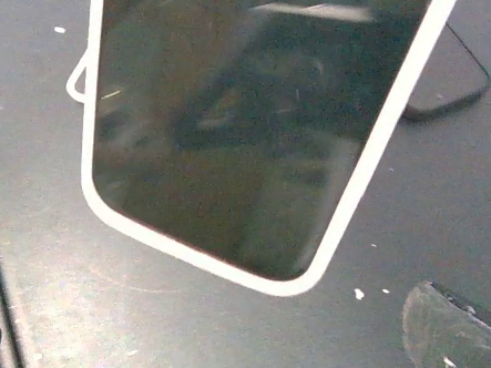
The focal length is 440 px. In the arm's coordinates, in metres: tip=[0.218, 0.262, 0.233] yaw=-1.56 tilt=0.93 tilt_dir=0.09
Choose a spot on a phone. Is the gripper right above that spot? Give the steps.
Phone: at (265, 24)
Spot straight below the gripper: (235, 354)
Gap right in the picture ≈ 0.018 m
Gap up in the picture ≈ 0.056 m
Picture right, in the arm's axes = (cos(yaw), sin(yaw)) = (cos(-1.56), sin(-1.56)) = (0.011, -1.000)
Picture up, in the arm's axes = (-sin(yaw), cos(yaw)) = (1.000, 0.011)
Move = gap right × picture right + gap up × picture up = 0.018 × (0.011, -1.000) + 0.056 × (1.000, 0.011) = (0.056, -0.017) m
New position = tip + move = (0.218, 0.262) + (0.056, -0.017) = (0.274, 0.245) m
Distance to move = √(0.056² + (-0.017)²) = 0.059 m
Lined up (within 0.02 m)? 0.059 ≥ 0.02, so no
